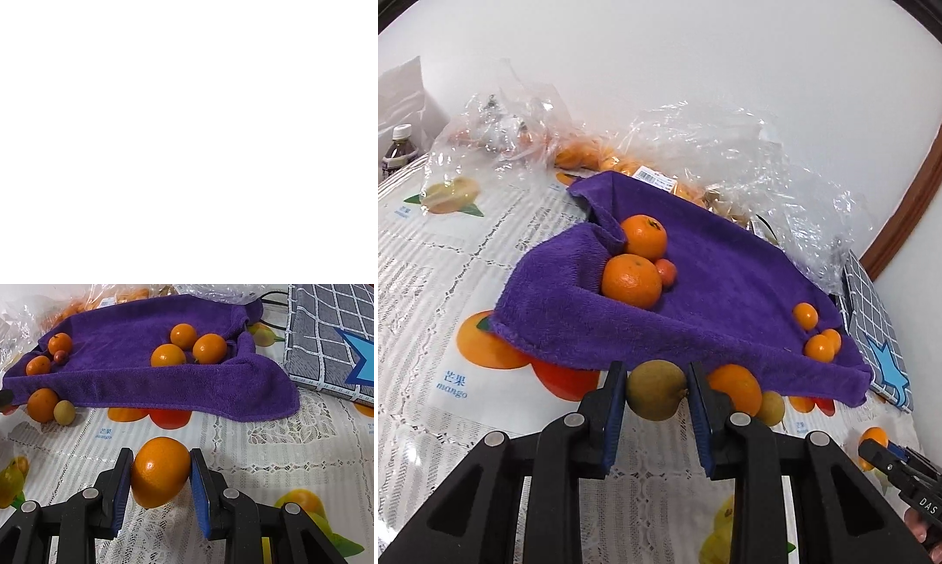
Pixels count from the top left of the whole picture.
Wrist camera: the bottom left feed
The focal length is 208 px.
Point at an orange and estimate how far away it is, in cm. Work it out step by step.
Pixel: (161, 472)
Edges: (133, 465), (186, 482)
Size in the image = sqrt((186 - 133)**2 + (482 - 465)**2) = 56 px
Physical size ~ 2.9 cm
Depth = focal length * physical size / size in the image = 208 * 2.9 / 56 = 10.8 cm
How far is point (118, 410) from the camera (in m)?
0.20
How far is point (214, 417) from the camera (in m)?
0.17
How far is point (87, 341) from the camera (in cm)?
32.9
